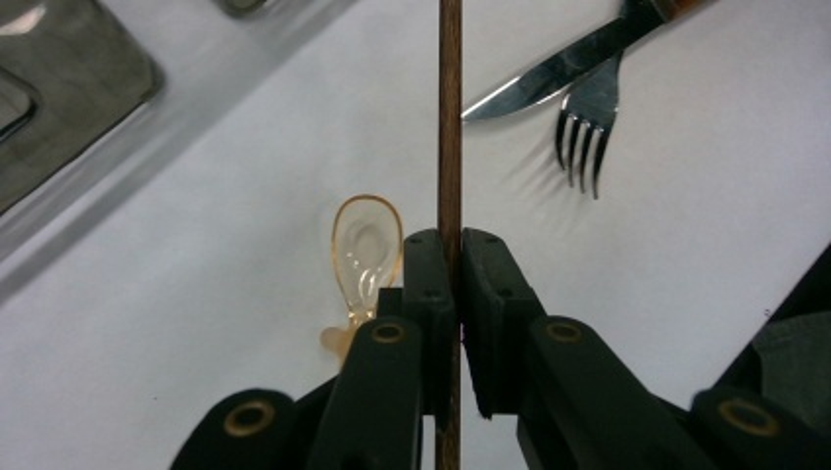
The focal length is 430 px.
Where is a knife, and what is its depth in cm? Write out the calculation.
Position in the image: (536, 87)
Edges: (573, 44), (589, 71)
Size in pixels = √((589 - 573)² + (71 - 44)²) = 31 px
Physical size ≈ 1.3 cm
Depth = focal length × physical size / size in pixels = 430 × 1.3 / 31 = 18.0 cm
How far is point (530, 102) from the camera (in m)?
0.18
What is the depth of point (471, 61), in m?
0.18
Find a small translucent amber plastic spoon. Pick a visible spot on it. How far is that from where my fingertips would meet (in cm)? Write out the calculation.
Where the fingertips would meet: at (451, 263), depth ≈ 11.4 cm
Small translucent amber plastic spoon: at (367, 239), depth ≈ 17.1 cm
Ahead = object depth - fingertip depth = 17.1 - 11.4 = 5.7 cm
Right of the fingertips ≈ -2.9 cm
Down from the fingertips ≈ -0.6 cm
Straight-line distance = √(ahead² + right² + down²) = √(5.7² + (-2.9)² + (-0.6)²) = 6.4 cm
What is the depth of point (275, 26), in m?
0.18
